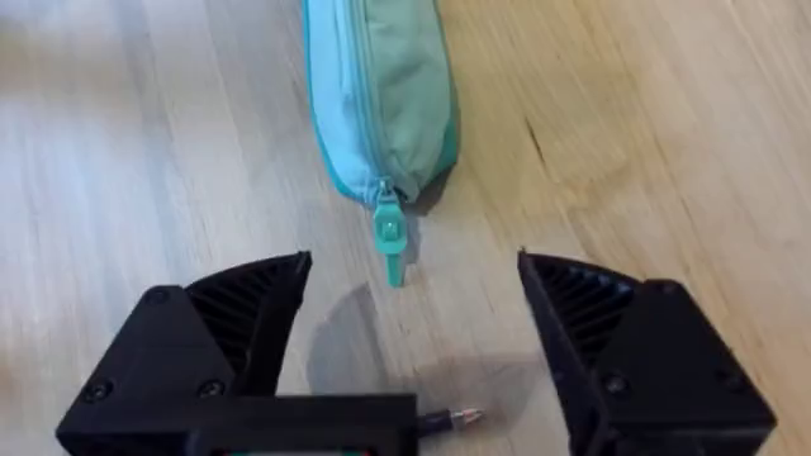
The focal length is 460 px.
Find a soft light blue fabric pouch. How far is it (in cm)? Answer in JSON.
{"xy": [378, 69], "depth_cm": 21.8}
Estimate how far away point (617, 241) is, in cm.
26.9
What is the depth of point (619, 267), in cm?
26.6
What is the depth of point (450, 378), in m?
0.267
